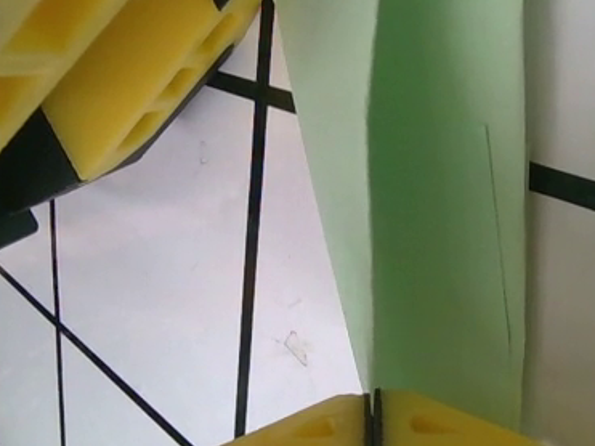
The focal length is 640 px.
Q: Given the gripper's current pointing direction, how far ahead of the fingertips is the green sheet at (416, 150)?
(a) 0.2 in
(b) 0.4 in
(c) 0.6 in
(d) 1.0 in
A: (d)
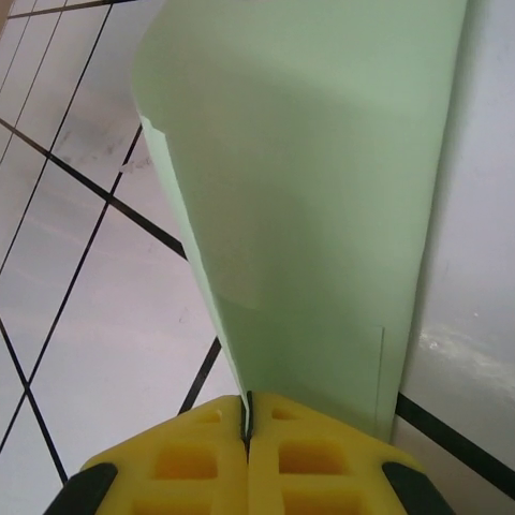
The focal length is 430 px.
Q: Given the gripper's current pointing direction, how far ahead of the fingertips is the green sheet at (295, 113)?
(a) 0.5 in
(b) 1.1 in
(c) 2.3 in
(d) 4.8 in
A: (c)
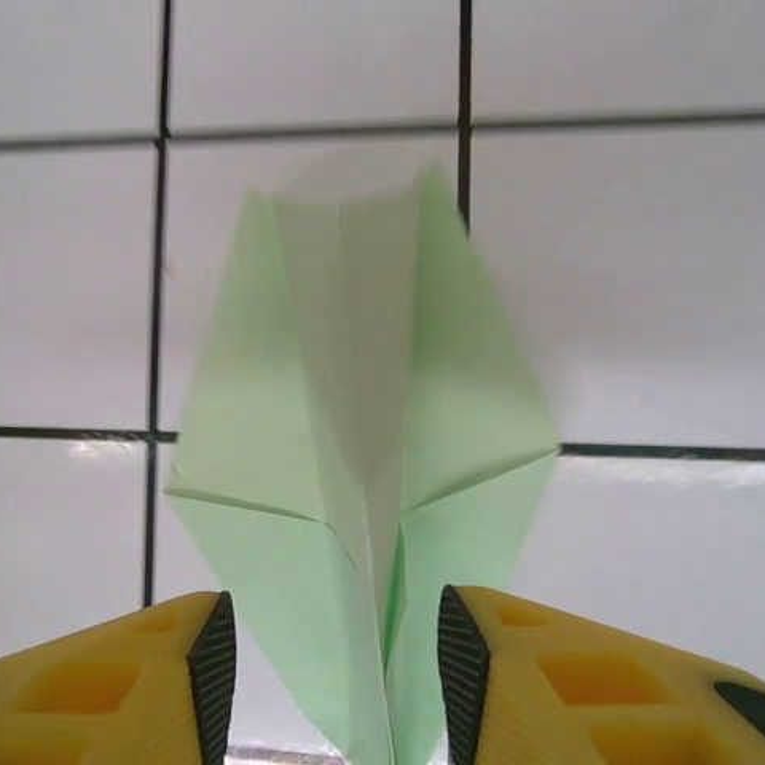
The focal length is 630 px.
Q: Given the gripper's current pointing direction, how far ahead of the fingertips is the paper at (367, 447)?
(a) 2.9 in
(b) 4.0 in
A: (b)
